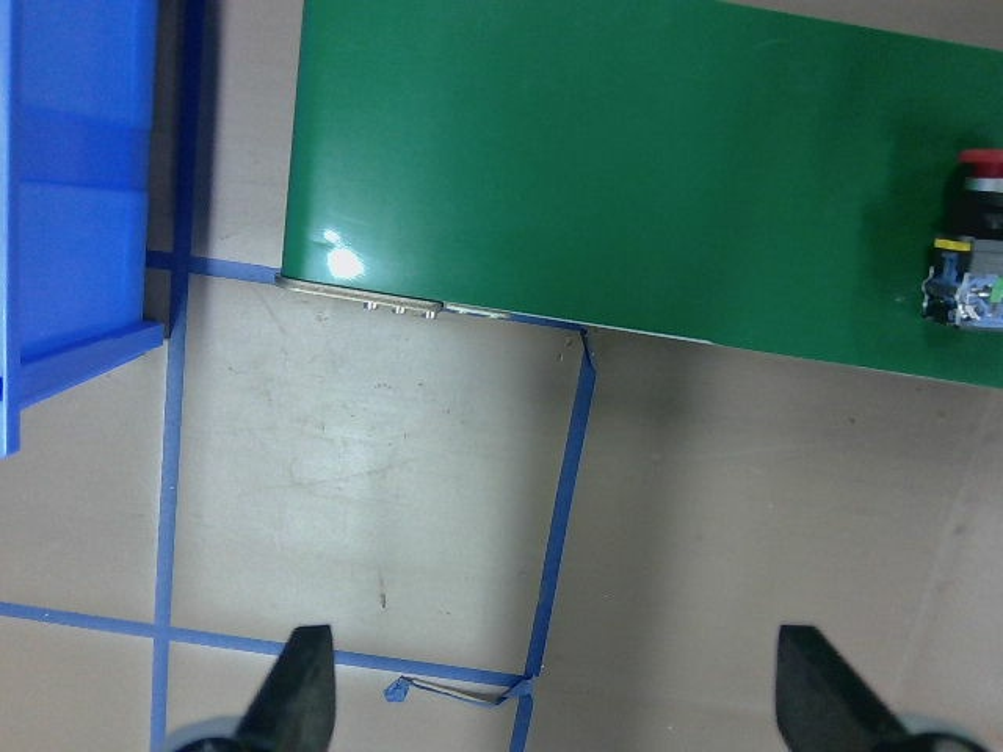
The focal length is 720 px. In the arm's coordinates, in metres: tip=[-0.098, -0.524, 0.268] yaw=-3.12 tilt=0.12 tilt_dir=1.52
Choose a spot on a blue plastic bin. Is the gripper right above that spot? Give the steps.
Blue plastic bin: pixel (74, 55)
Where the gripper would land: (530, 373)
Offset right in the image ≈ -0.199 m
Offset up in the image ≈ 0.161 m
Image right, in the arm's axes = (cos(yaw), sin(yaw)) = (cos(-3.12), sin(-3.12)) = (-1.000, -0.022)
Image up, in the arm's axes = (-sin(yaw), cos(yaw)) = (0.022, -1.000)
Move = offset right × image right + offset up × image up = -0.199 × (-1.000, -0.022) + 0.161 × (0.022, -1.000) = (0.203, -0.157) m
New position = tip + move = (-0.098, -0.524) + (0.203, -0.157) = (0.105, -0.681) m
Distance to move = √(0.203² + (-0.157)²) = 0.257 m
Lined up (within 0.02 m)? 0.257 ≥ 0.02, so no
